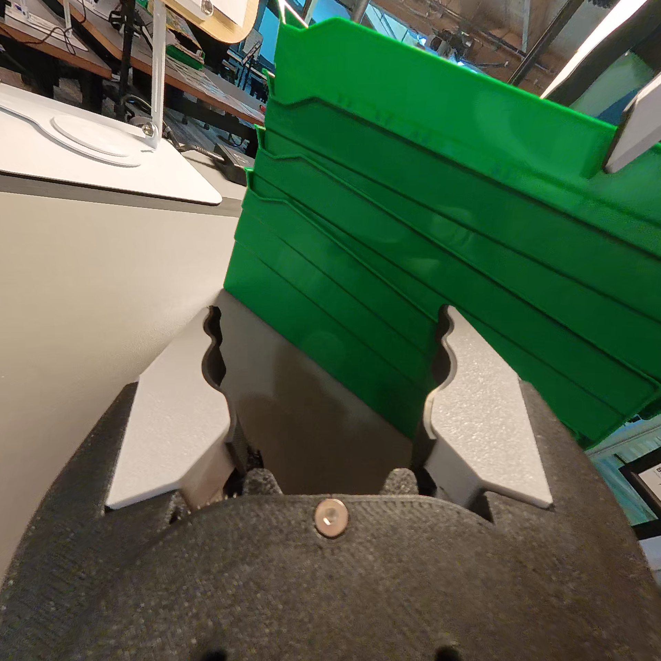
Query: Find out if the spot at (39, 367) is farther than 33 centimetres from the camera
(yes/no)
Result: No.
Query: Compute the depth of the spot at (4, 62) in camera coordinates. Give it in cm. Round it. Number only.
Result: 93
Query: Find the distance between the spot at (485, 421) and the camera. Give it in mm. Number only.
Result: 72
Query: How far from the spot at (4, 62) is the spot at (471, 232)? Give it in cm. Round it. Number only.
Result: 164
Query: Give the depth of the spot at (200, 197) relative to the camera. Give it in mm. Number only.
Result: 336
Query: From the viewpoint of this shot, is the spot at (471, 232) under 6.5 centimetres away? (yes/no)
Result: No.
